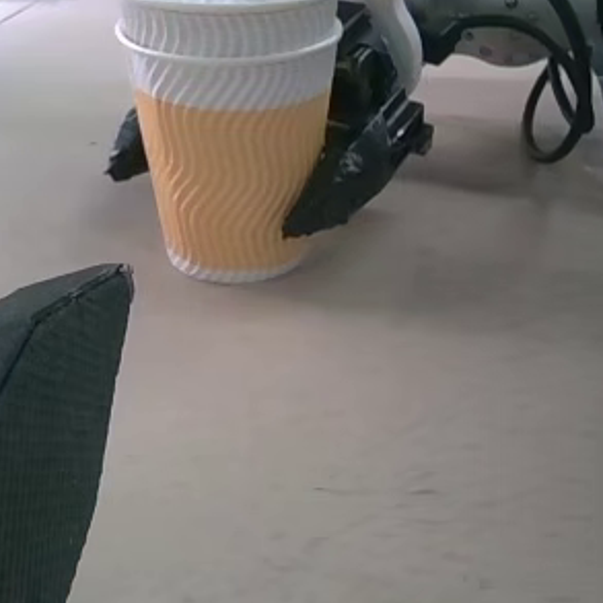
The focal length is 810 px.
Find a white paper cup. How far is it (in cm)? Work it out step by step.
Pixel: (217, 29)
Endpoints: (122, 4), (336, 4)
Size in pixels = 336 − 122 = 214 px
Real size ≈ 6.4 cm
Depth = focal length × real size / size in pixels = 810 × 6.4 / 214 = 24.2 cm
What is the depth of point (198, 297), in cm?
26.8
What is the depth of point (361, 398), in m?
0.226
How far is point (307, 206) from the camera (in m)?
0.271
